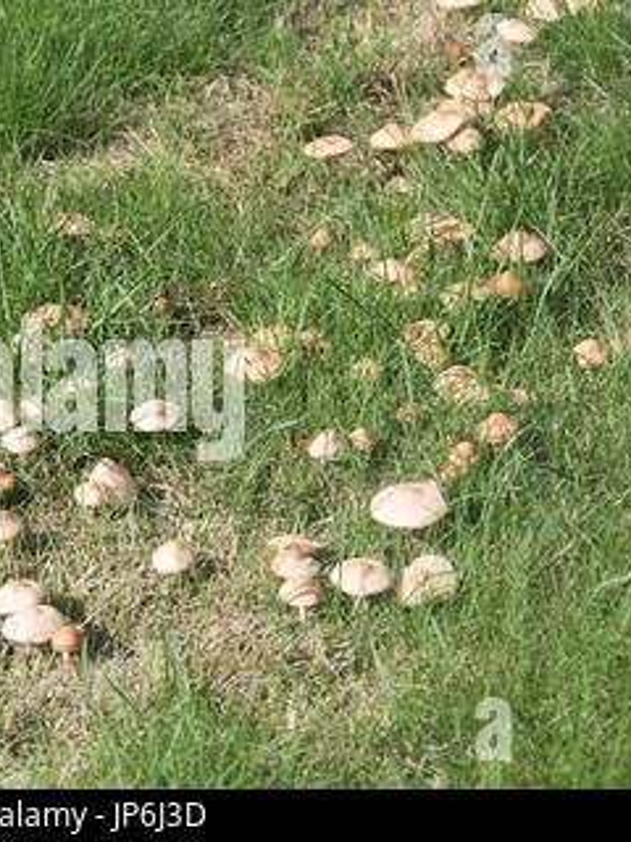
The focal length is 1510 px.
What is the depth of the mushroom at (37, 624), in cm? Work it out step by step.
Edge pixels: (0, 632), (65, 622)
True span ≈ 15.0 cm
Span in pixels = √((65 - 0)² + (632 - 622)²) = 66 px
Distance from the camera = focal length × true span / span in pixels = 1510 × 15.0 / 66 = 343.2 cm
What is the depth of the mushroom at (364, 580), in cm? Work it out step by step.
Edge pixels: (328, 577), (393, 577)
True span ≈ 14.3 cm
Span in pixels = 393 - 328 = 65 px
Distance from the camera = focal length × true span / span in pixels = 1510 × 14.3 / 65 = 332.2 cm
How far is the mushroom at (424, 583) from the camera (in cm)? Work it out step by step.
Edge pixels: (399, 581), (458, 581)
True span ≈ 12.8 cm
Span in pixels = 458 - 399 = 59 px
Distance from the camera = focal length × true span / span in pixels = 1510 × 12.8 / 59 = 327.6 cm
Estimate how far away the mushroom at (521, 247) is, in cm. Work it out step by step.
Edge pixels: (496, 245), (548, 249)
True span ≈ 14.2 cm
Span in pixels = √((548 - 496)² + (249 - 245)²) = 52 px
Distance from the camera = focal length × true span / span in pixels = 1510 × 14.2 / 52 = 412.3 cm
